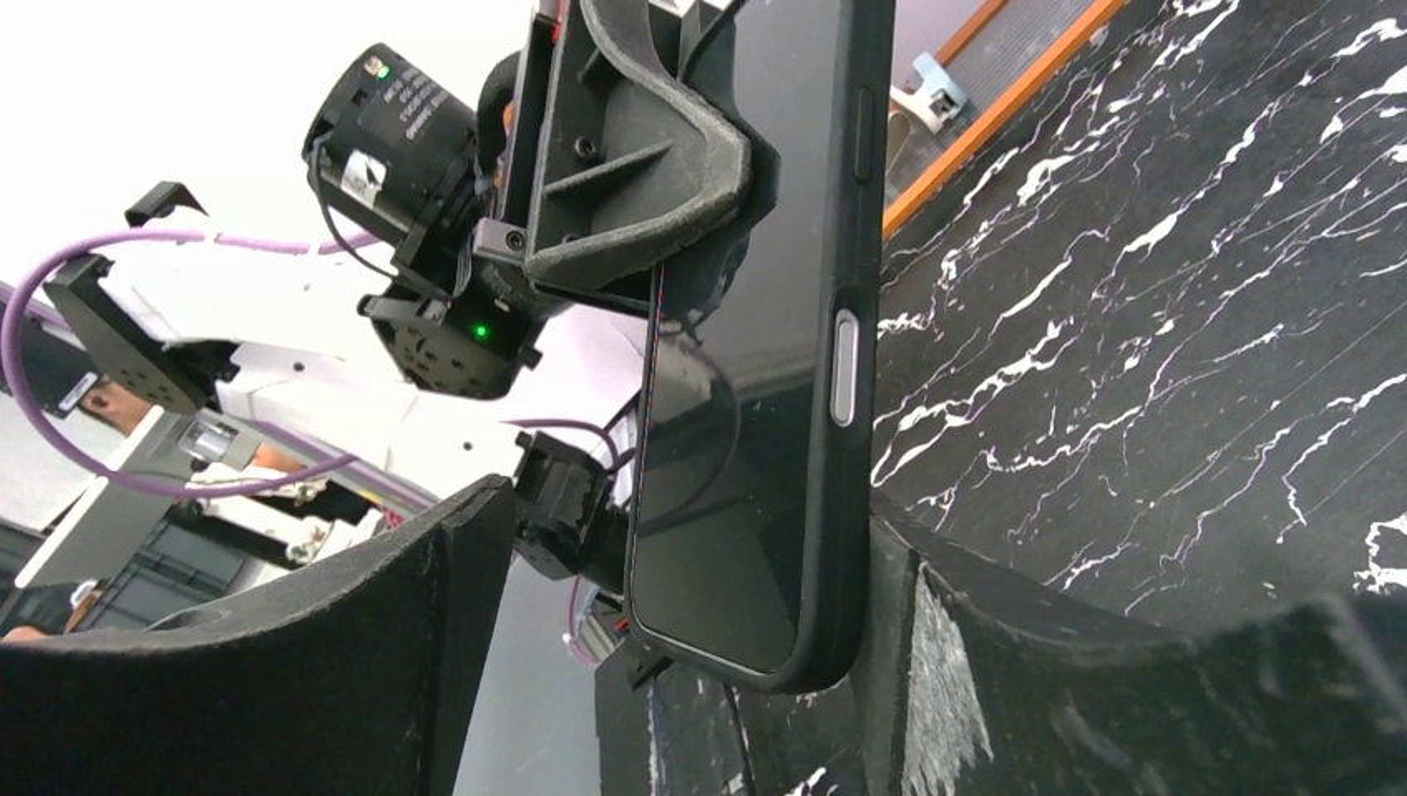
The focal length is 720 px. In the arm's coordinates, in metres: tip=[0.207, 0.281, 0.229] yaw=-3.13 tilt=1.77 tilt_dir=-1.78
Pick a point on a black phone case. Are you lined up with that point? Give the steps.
Black phone case: at (837, 493)
Going straight down, the gripper lands at: (675, 496)
Gap right in the picture: about 0.037 m
Gap up in the picture: about -0.029 m
Picture right, in the arm's axes = (cos(yaw), sin(yaw)) = (cos(-3.13), sin(-3.13)) = (-1.000, -0.012)
Picture up, in the arm's axes = (-sin(yaw), cos(yaw)) = (0.012, -1.000)
Move = gap right * picture right + gap up * picture up = 0.037 * (-1.000, -0.012) + (-0.029) * (0.012, -1.000) = (-0.037, 0.029) m
Goal = tip + move = (0.207, 0.281) + (-0.037, 0.029) = (0.170, 0.310) m
Distance to move = sqrt((-0.037)^2 + 0.029^2) = 0.047 m
Lined up (within 0.02 m)? 0.047 >= 0.02, so no
